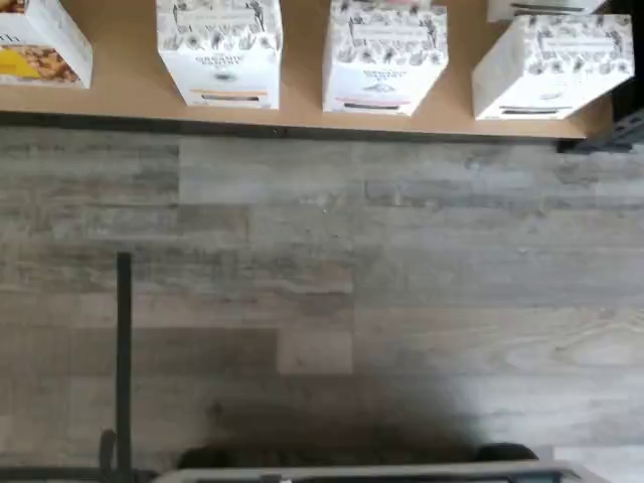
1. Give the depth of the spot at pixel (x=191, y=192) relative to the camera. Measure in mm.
Around 853 millimetres.
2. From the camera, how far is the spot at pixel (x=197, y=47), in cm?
Around 61.2 centimetres.
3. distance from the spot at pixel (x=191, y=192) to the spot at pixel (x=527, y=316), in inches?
Around 20.1 inches.
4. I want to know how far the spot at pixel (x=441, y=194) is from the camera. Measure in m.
Around 0.879 metres.
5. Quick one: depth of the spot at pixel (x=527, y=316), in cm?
Around 87.3 centimetres.
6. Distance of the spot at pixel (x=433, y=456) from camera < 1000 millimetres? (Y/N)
Y.
